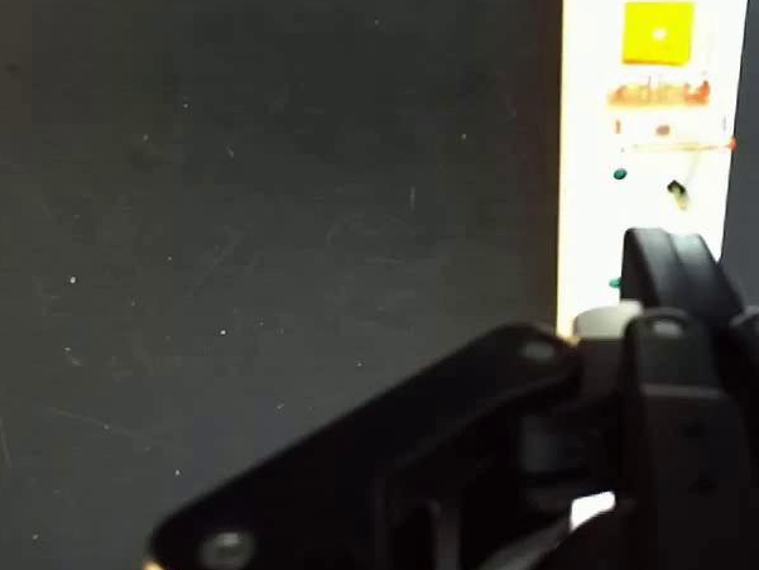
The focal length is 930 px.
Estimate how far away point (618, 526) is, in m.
0.093
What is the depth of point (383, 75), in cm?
31.3
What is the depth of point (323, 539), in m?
0.087
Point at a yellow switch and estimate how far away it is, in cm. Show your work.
Location: (659, 33)
Endpoints: (623, 34), (692, 34)
Size in pixels = 692 − 623 = 69 px
Actual size ≈ 2.1 cm
Depth = focal length × actual size / size in pixels = 930 × 2.1 / 69 = 28.3 cm
